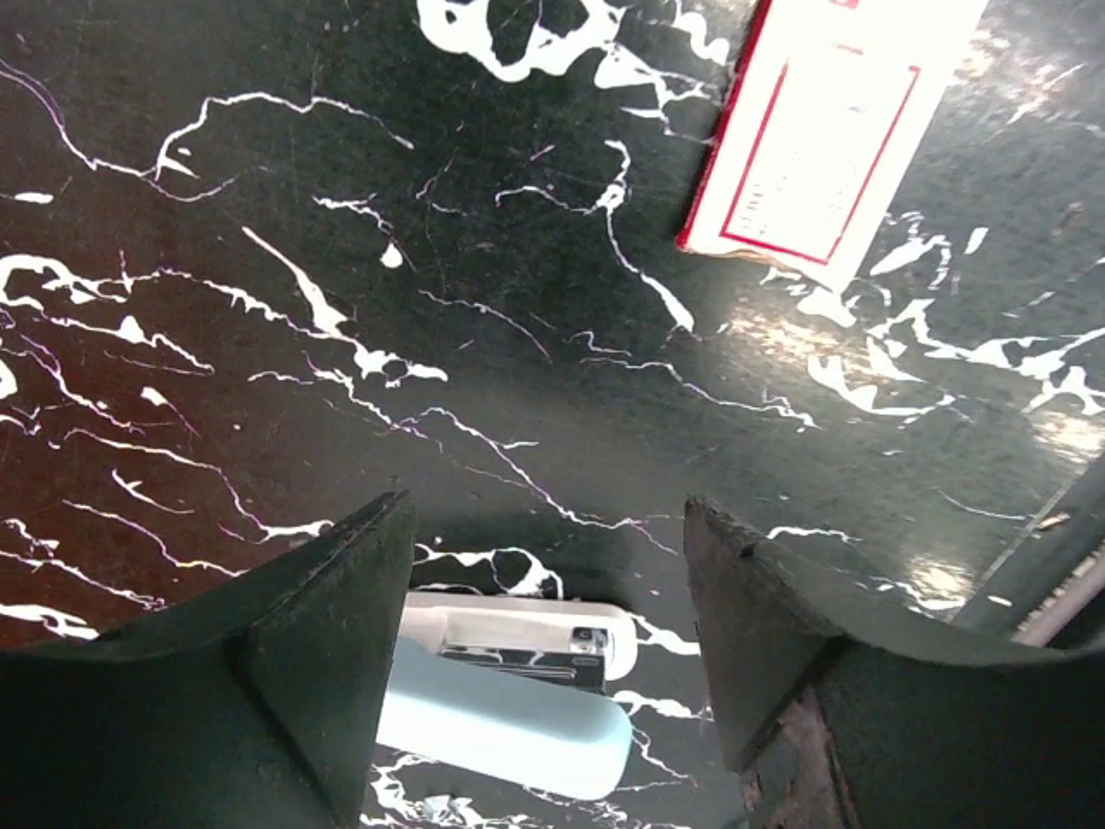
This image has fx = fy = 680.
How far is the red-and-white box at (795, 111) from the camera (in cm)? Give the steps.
Actual span ≈ 4.0 cm
Opposite edges: (732, 90), (913, 152)
Span in pixels = √((913 - 732)² + (152 - 90)²) = 191 px
Depth = focal length × actual span / span in pixels = 680 × 4.0 / 191 = 14.2 cm
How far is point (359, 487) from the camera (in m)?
0.210
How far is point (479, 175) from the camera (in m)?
0.161
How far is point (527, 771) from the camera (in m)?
0.187
